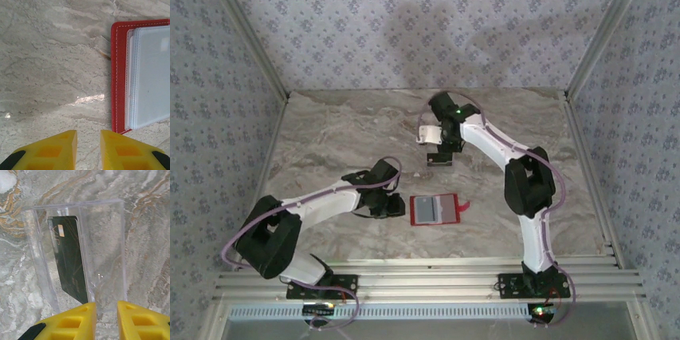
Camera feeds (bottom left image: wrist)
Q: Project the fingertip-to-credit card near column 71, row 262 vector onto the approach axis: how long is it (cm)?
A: About 4.8 centimetres.
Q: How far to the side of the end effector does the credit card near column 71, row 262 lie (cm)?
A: Estimate: 3.3 centimetres left.
